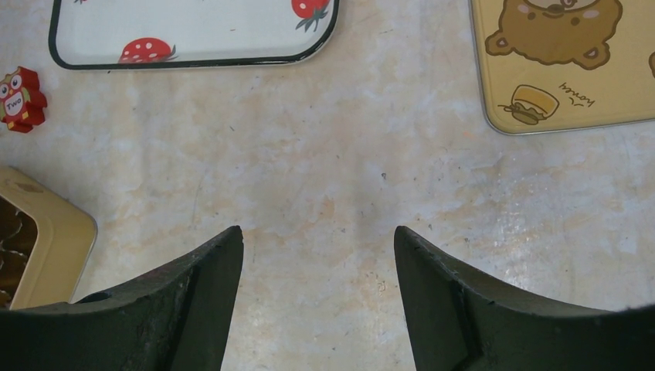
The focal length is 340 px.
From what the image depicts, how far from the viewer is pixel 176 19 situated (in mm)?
359

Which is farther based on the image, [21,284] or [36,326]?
[21,284]

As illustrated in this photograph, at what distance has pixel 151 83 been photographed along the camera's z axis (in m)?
0.364

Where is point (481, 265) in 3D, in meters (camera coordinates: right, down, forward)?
(0.119, 0.060, 0.258)

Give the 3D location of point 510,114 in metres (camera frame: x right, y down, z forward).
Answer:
(0.137, -0.055, 0.249)

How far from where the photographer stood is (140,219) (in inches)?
13.92

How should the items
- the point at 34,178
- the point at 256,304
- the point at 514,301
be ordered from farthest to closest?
the point at 34,178 → the point at 256,304 → the point at 514,301

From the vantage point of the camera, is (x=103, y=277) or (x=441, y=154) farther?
(x=103, y=277)

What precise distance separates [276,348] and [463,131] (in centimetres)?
24.8

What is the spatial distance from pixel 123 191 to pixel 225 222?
134mm

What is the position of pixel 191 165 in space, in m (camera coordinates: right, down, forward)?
(-0.139, -0.022, 0.341)

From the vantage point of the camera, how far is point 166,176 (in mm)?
348

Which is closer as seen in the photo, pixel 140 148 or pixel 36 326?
pixel 36 326

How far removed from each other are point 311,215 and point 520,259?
17.0 cm

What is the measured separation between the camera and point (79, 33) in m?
0.396

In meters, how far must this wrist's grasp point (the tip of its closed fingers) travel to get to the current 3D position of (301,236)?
0.155

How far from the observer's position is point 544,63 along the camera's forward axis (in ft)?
0.806

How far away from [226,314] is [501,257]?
0.708 feet

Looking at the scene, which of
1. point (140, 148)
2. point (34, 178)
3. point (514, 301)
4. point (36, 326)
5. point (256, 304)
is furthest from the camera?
point (34, 178)

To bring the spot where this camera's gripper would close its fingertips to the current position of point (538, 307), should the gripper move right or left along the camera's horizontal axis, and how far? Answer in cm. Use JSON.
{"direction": "right", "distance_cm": 4.5}

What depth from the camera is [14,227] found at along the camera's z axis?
33.4cm

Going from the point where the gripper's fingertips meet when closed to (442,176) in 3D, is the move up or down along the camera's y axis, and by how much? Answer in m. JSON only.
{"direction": "up", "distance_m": 0.030}

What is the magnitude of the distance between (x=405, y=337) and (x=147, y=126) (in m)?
0.333

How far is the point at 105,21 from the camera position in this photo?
1.270 ft

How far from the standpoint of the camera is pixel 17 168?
41.2 centimetres

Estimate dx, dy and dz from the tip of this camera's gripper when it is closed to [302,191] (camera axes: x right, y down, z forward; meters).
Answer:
(-0.019, -0.017, 0.156)

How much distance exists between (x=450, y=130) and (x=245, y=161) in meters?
0.189
